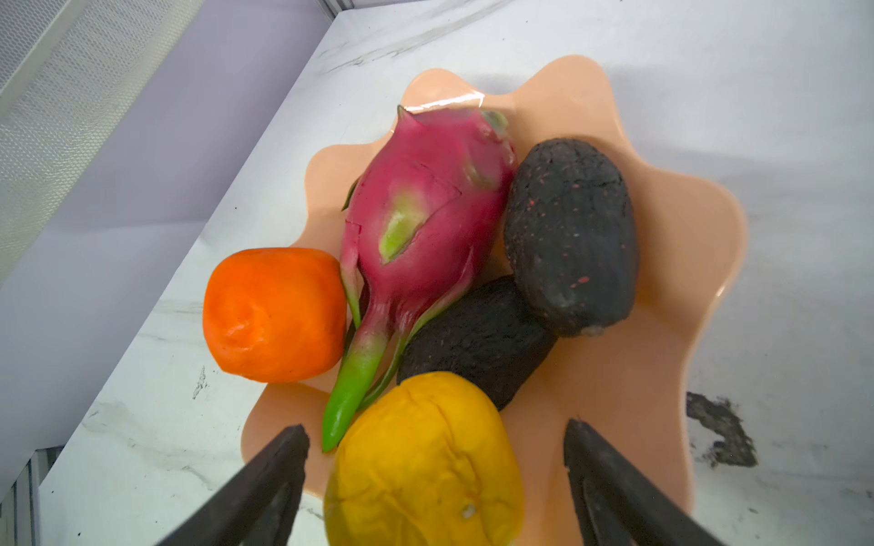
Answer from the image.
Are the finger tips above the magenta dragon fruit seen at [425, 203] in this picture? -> no
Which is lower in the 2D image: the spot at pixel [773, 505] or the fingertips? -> the spot at pixel [773, 505]
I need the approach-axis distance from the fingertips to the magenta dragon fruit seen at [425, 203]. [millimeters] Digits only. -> 76
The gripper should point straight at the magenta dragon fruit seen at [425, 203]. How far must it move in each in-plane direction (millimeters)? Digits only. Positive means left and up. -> [4, 49]
